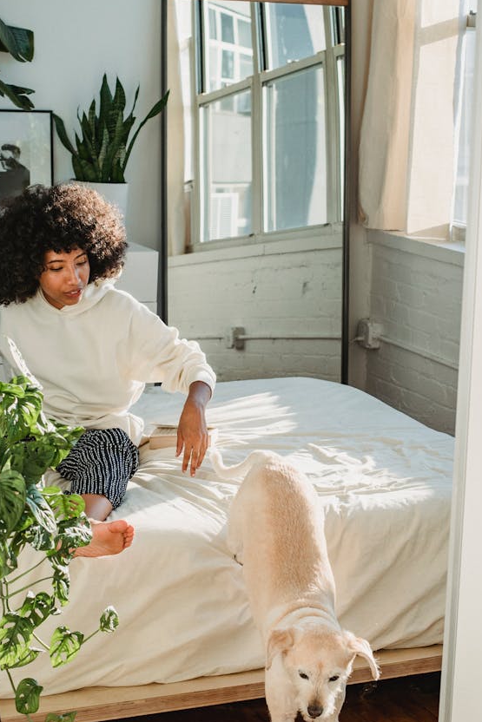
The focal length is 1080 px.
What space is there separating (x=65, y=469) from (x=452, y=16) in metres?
2.40

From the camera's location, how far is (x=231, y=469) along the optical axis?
8.60ft

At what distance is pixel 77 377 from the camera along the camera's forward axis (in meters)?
2.75

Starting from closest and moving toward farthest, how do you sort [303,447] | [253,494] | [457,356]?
[253,494] < [303,447] < [457,356]

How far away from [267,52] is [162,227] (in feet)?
2.70

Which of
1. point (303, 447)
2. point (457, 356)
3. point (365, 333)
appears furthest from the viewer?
point (365, 333)

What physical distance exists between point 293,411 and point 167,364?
27.4 inches

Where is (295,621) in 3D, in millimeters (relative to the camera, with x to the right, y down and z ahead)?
(105, 502, 2069)

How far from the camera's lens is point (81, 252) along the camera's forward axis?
2.73m

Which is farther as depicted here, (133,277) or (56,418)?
(133,277)

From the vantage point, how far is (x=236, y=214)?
4408 millimetres

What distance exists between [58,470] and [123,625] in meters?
0.47

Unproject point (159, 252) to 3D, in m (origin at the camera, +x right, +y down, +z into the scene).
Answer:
(-0.33, -0.44, 4.39)

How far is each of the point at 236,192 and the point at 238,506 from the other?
2.25 metres

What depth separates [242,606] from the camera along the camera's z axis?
2.39 meters

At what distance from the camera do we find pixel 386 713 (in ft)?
8.77

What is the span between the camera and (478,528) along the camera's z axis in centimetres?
132

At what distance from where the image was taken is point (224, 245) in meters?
4.40

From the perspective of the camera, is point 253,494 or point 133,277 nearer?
point 253,494

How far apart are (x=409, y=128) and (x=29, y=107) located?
144 cm

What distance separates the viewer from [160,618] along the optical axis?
2.33 meters

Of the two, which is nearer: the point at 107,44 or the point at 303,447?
the point at 303,447

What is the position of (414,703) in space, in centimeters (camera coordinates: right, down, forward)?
(44, 87, 273)
